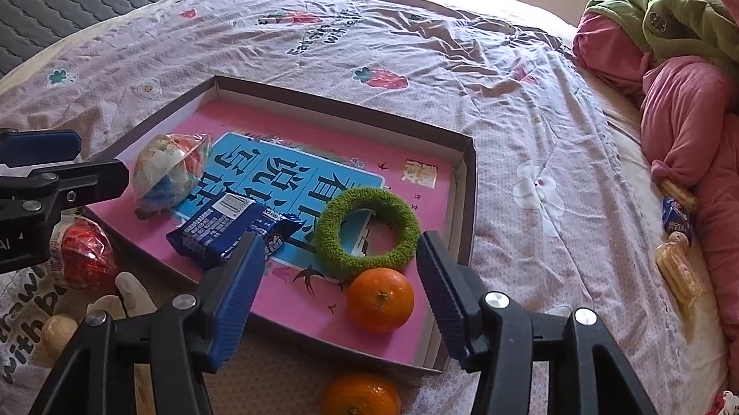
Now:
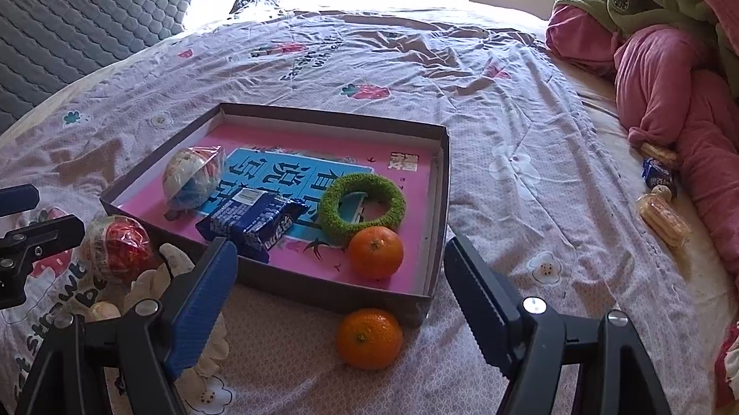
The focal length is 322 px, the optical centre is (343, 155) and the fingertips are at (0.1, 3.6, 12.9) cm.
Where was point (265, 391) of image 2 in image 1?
out of view
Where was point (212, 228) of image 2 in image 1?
[185, 243]
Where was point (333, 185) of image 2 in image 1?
[336, 199]
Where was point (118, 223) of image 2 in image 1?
[76, 226]
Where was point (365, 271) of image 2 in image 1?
[365, 324]
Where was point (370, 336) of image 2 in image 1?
[364, 411]
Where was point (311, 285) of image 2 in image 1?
[298, 336]
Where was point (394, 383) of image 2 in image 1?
out of view
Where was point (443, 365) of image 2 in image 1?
out of view
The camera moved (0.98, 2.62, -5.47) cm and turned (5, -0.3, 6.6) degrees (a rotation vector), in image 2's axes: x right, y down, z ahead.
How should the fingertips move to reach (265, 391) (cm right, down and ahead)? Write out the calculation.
Same point in image 1: out of view, so can't triangulate
Depth by eye ≈ 15.2 cm
Right of the camera ≈ -4.7 cm
Down from the camera ≈ 14.3 cm
Offset = (right, down, depth) - fingertips = (-4.7, 14.3, 15.2) - (0.1, 3.6, 12.9) = (-4.8, 10.7, 2.3) cm
Between the fingers? no
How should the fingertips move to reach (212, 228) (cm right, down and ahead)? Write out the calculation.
Same point in image 1: (185, 243)
Lens distortion: too large to triangulate
Depth by eye ≈ 23.3 cm
Right of the camera ≈ -10.2 cm
Down from the camera ≈ 5.7 cm
Offset = (right, down, depth) - fingertips = (-10.2, 5.7, 23.3) - (0.1, 3.6, 12.9) = (-10.3, 2.1, 10.4) cm
Between the fingers? no
